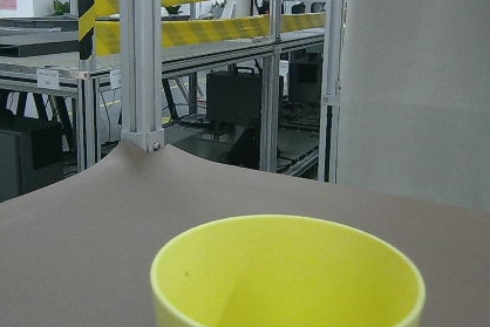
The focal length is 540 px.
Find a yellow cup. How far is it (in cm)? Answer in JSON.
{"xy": [266, 298], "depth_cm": 19.9}
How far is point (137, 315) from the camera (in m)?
0.303
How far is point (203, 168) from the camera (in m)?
0.544
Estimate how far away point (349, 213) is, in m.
0.442
